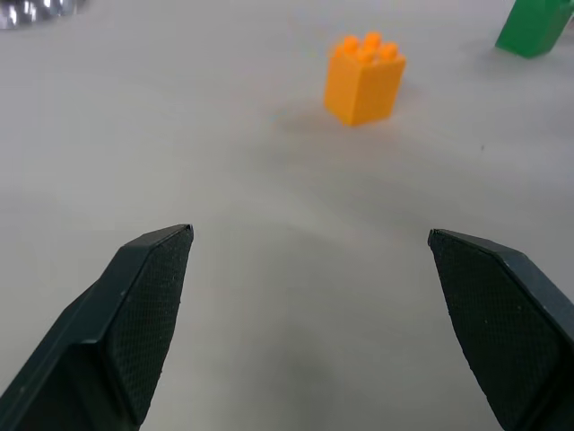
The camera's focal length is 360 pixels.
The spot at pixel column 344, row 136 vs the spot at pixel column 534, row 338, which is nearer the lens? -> That would be the spot at pixel column 534, row 338.
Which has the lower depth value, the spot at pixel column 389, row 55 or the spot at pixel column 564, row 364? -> The spot at pixel column 564, row 364, by the look of it.
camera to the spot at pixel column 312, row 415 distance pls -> That's 8.7 cm.
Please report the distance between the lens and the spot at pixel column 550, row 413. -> About 5.9 cm.
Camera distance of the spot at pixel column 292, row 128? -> 21.1 cm from the camera.
